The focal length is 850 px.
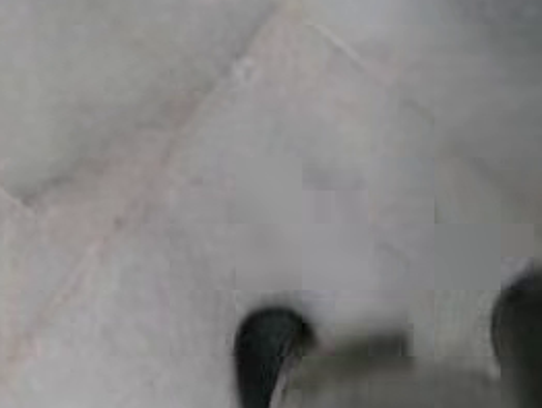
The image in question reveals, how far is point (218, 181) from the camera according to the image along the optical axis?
63.7 cm

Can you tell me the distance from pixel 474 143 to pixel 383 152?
68 millimetres

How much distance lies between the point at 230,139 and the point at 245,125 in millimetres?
15

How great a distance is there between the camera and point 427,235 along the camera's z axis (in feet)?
2.12

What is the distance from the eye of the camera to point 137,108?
634mm

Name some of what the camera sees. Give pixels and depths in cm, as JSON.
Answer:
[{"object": "floor", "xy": [131, 32], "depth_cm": 63.6}]

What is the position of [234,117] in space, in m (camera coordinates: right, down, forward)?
(-0.028, -0.065, 0.640)

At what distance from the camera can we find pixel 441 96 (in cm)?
65.3

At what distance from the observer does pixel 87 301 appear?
625mm

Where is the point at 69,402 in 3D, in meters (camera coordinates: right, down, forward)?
(-0.153, 0.151, 0.620)

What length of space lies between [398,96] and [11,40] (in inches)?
11.62

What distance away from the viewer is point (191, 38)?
0.64m

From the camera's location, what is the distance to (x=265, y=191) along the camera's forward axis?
639mm

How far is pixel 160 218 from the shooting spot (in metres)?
0.63

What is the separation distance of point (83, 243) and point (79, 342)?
76 mm
